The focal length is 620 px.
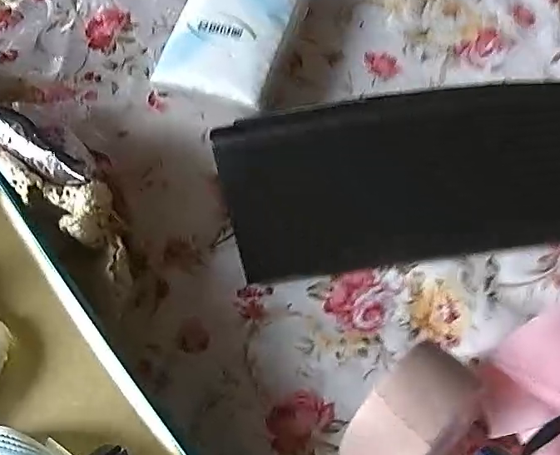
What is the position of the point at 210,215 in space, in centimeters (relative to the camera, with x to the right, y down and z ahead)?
(-2.9, -0.5, 25.9)

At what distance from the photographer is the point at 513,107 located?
0.200 m

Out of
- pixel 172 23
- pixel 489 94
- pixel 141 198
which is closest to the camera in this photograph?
pixel 489 94

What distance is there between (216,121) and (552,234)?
0.493 feet

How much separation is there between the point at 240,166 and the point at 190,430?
0.310 ft

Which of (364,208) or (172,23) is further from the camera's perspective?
(172,23)

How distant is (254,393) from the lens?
8.54 inches

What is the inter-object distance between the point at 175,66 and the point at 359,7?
0.096 meters

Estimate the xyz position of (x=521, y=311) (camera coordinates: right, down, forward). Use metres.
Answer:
(0.092, 0.031, 0.223)

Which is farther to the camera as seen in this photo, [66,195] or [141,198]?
[141,198]

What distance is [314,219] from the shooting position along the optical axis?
223 millimetres

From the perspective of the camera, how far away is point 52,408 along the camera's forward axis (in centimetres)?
21.5

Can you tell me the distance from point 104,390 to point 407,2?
0.730 ft

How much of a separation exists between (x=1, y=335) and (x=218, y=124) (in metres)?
0.129

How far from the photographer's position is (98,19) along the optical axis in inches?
11.69

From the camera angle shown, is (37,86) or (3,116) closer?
(3,116)

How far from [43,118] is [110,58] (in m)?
0.071

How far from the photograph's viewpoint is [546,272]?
8.97 inches

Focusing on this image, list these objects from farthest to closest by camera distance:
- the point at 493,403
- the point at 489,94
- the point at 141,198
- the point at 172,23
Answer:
the point at 172,23 > the point at 141,198 > the point at 489,94 > the point at 493,403

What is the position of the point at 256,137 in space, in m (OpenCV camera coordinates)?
(-0.008, -0.030, 0.208)

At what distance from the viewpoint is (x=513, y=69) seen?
10.49 inches

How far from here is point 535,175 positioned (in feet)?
0.693

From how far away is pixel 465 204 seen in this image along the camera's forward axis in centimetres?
21.8
